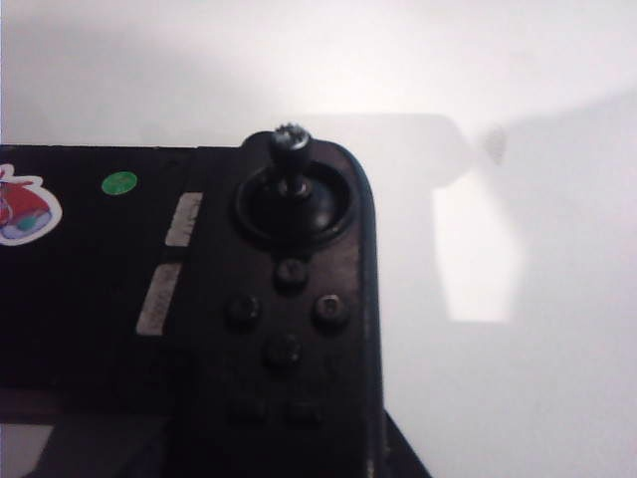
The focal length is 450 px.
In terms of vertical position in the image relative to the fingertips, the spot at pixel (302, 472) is further down.
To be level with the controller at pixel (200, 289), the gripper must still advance 0.011 m.
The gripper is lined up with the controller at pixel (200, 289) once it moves 0.017 m to the left and 0.024 m up.
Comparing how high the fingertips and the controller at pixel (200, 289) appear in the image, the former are lower.
